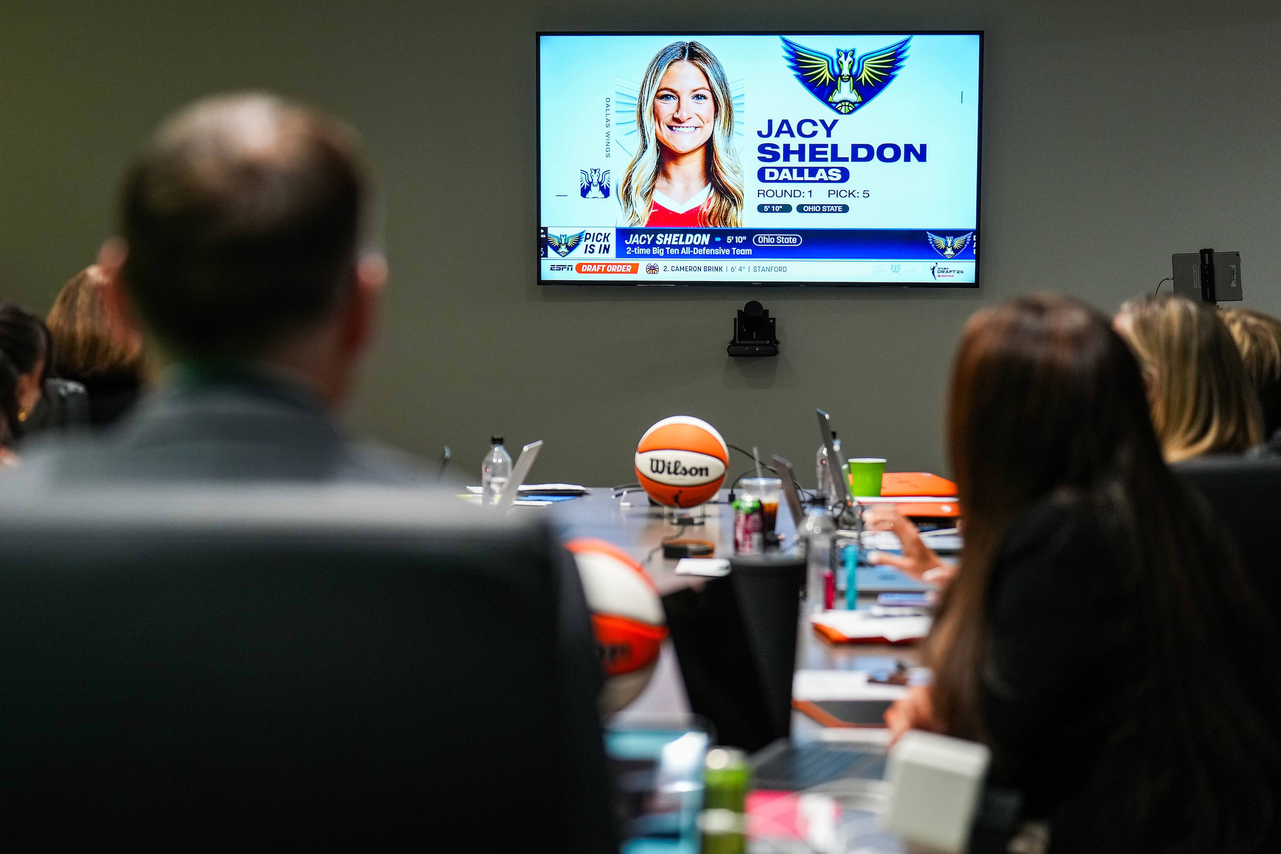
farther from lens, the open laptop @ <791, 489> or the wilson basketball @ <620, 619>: The open laptop
